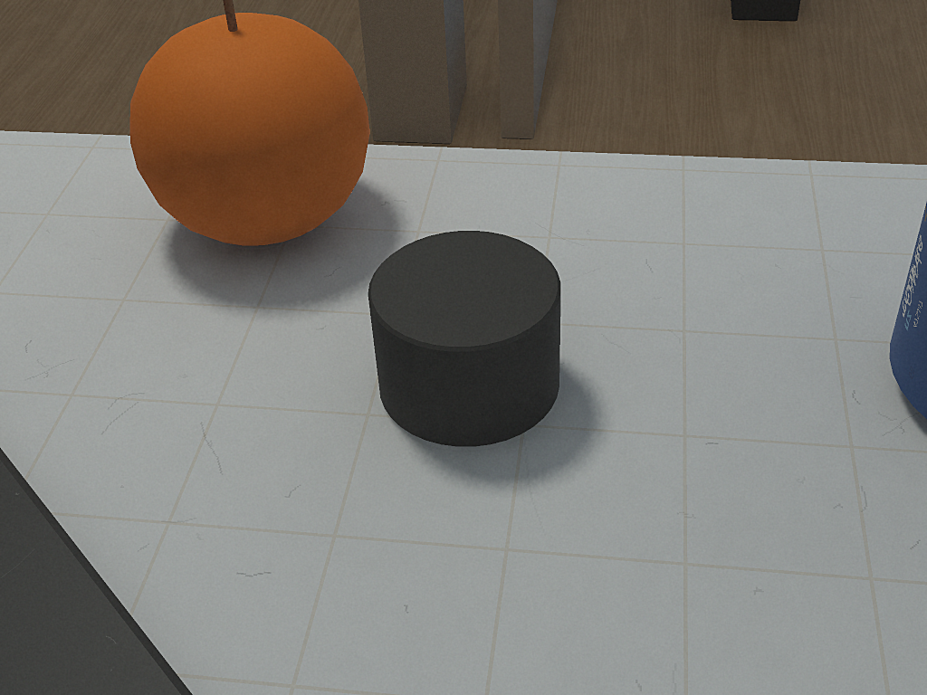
what depth is point (x=686, y=28) at 83.0 inches
what depth is point (x=138, y=153) at 12.7 inches
what depth is the cylinder located at (x=466, y=337) at 10.5 inches
what depth is point (x=157, y=84) at 12.4 inches
what depth is point (x=508, y=298) at 10.8 inches
